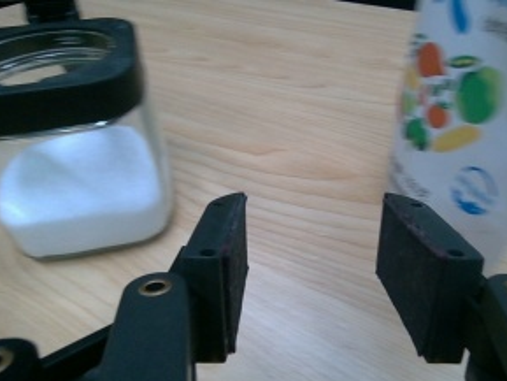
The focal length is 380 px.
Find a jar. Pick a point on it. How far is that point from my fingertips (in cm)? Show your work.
Where the fingertips would meet: at (312, 232), depth ≈ 11.2 cm
Jar: at (30, 99), depth ≈ 12.3 cm
Ahead = object depth - fingertip depth = 12.3 - 11.2 = 1.1 cm
Right of the fingertips ≈ -9.0 cm
Down from the fingertips ≈ -4.3 cm
Distance = √(ahead² + right² + down²) = √(1.1² + (-9.0)² + (-4.3)²) = 10.0 cm
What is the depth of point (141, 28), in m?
0.42
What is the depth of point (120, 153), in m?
0.15
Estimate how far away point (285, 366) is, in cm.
13.8
